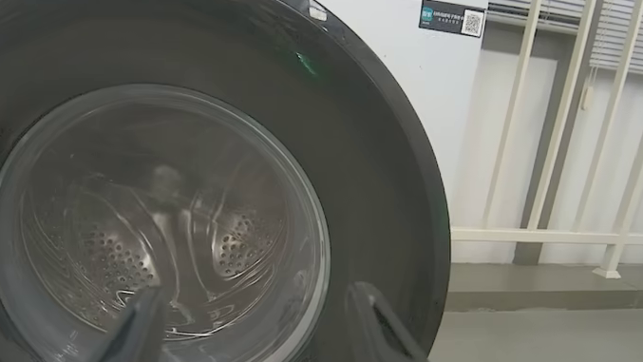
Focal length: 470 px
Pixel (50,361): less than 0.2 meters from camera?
Nope.

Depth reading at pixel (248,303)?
Approx. 0.481 meters.

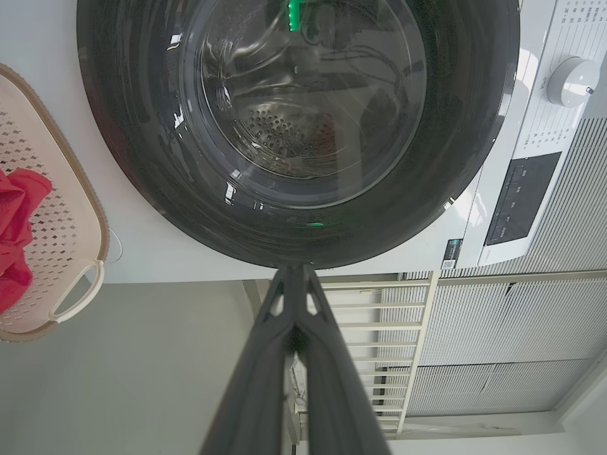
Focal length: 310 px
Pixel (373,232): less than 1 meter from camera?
Yep.

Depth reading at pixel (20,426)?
Approx. 0.455 meters.

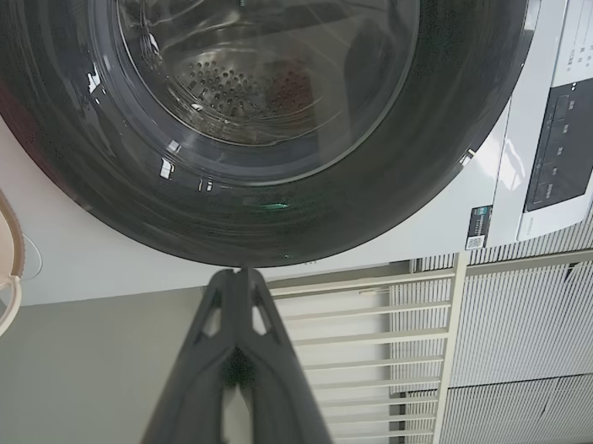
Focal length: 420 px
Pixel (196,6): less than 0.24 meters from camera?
Nope.

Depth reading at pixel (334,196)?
Approx. 0.444 meters.

